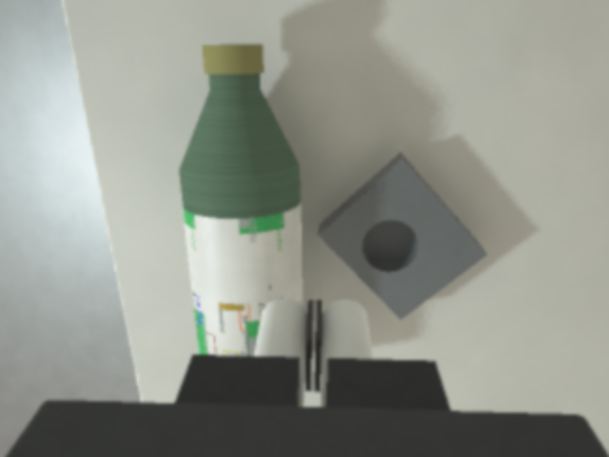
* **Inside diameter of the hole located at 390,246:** 3.3 centimeters
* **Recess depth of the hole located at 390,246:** 1.7 centimeters
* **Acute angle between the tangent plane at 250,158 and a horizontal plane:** 34 degrees
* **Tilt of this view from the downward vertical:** 19 degrees
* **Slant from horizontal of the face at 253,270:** 19 degrees
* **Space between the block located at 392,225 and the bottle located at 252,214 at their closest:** 1.0 centimeters
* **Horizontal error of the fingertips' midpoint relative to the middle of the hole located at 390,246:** 4.8 centimeters
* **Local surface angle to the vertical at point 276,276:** 48 degrees
